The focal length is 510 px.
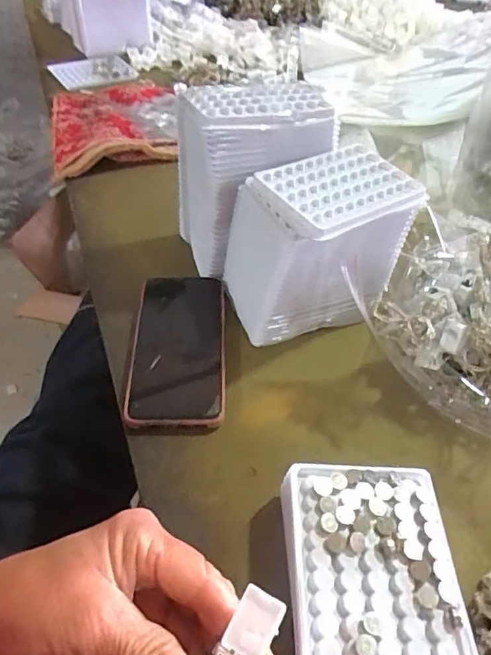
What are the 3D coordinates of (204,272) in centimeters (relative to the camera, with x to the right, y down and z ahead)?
(-4.1, -5.6, 51.1)

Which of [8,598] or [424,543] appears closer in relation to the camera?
[8,598]

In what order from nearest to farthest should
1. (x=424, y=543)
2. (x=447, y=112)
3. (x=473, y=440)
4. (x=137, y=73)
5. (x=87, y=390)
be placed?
1. (x=424, y=543)
2. (x=473, y=440)
3. (x=87, y=390)
4. (x=447, y=112)
5. (x=137, y=73)

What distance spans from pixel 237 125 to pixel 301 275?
13.5 cm

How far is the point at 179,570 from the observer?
0.810ft

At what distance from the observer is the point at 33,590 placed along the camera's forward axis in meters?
0.232

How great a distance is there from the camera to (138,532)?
0.254 metres

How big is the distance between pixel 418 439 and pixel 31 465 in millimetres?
356

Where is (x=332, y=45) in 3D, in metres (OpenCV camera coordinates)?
(0.167, -0.545, 0.963)

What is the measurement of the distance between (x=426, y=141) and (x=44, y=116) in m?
1.357

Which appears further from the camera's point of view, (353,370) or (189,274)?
(189,274)

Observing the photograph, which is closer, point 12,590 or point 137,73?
point 12,590

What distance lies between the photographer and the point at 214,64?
87.1cm

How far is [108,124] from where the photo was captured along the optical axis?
2.288 ft

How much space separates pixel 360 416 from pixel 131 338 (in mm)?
210

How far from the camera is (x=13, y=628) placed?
0.228 metres

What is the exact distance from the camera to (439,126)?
75.7 cm

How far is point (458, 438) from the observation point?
0.405 metres

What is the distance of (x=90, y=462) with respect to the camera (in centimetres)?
49.3

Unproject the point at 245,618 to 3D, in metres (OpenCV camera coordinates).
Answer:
(0.000, 0.130, 0.231)

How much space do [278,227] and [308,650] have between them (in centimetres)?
28.0

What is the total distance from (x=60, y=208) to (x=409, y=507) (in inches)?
48.91

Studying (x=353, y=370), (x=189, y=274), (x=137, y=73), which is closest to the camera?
(x=353, y=370)
